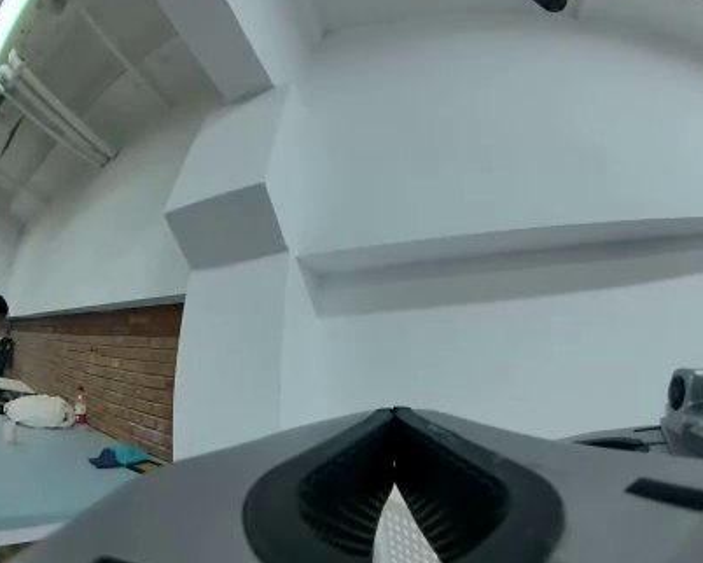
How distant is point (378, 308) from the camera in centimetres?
77.8

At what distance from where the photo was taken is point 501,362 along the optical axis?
62.0 cm

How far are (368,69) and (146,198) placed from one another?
1.32 meters

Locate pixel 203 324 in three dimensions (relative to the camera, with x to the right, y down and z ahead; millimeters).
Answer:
(-441, 125, 744)

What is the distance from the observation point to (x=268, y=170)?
0.66 metres

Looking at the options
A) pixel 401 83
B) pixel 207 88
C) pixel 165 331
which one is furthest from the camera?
pixel 207 88

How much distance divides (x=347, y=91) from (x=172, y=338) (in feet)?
4.18

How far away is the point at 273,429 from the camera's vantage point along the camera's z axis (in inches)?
22.56

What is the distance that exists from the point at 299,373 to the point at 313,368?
75mm

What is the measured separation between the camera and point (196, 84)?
1.56m

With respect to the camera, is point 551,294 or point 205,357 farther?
point 205,357

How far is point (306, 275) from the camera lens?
2.632 ft

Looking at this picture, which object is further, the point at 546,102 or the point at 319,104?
the point at 319,104

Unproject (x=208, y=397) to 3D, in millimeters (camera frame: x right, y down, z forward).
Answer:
(-394, 313, 657)

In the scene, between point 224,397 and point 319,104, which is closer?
point 224,397

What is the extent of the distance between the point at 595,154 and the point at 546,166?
203 mm

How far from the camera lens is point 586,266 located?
24.10 inches

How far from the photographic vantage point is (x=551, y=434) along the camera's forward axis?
1.682ft

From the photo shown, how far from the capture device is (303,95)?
1.07 metres

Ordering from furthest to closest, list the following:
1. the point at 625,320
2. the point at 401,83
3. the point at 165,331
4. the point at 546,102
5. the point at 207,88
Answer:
1. the point at 207,88
2. the point at 165,331
3. the point at 401,83
4. the point at 546,102
5. the point at 625,320

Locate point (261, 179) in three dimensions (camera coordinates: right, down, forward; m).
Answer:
(-0.235, -0.261, 0.650)

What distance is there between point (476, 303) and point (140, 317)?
1.46 meters

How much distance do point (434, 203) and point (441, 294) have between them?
0.26 metres
